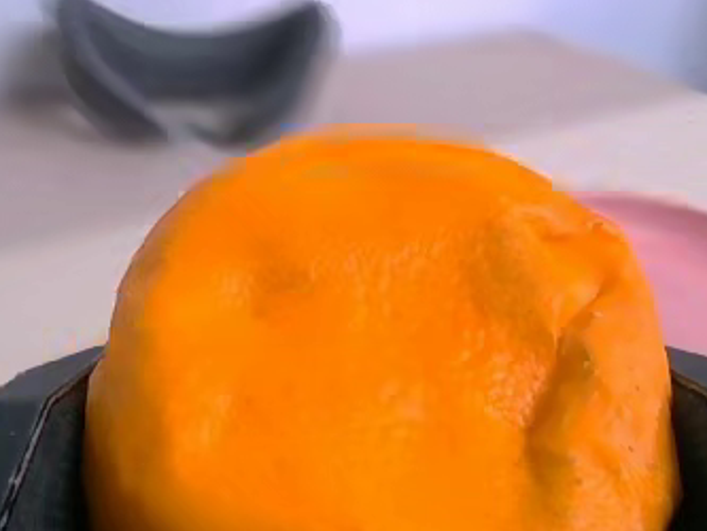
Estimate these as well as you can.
camera to the point at (x=52, y=506) distance pls
Give it in mm. Use a full sentence.
Measured from the camera, the point at (x=52, y=506) is 70 mm away.
Tell me the distance from the camera to the point at (x=510, y=434). Give it in mm. Use a full sentence.
From where the picture was taken, the point at (x=510, y=434) is about 71 mm away.
At what distance from the camera does the point at (x=614, y=402) appear in mm? Use a full sentence.
From the lens, the point at (x=614, y=402) is about 73 mm away.
